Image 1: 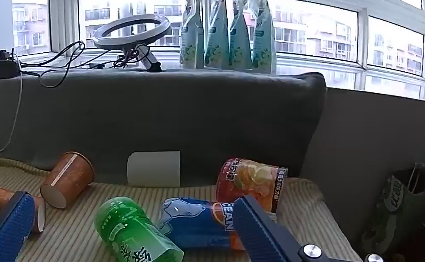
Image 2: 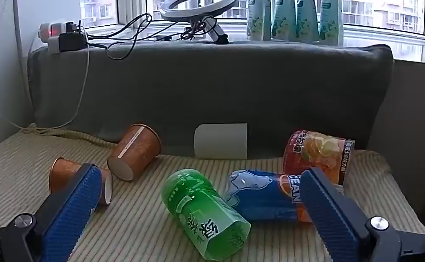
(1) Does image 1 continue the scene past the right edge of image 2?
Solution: yes
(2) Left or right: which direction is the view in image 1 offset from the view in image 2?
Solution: right
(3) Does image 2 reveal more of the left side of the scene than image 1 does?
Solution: yes
